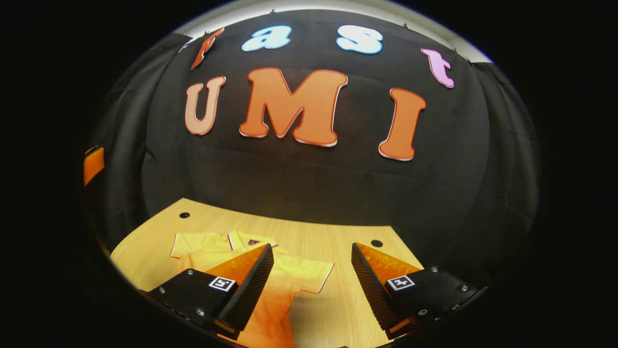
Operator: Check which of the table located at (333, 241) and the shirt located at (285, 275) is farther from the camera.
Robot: The table
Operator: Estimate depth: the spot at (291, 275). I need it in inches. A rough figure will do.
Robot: Around 13 in
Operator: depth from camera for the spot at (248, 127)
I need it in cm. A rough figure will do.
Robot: Around 49 cm
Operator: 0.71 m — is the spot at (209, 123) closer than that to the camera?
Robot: Yes
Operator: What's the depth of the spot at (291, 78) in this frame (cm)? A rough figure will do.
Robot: Around 41 cm
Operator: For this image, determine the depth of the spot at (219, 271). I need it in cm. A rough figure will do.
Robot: Around 8 cm
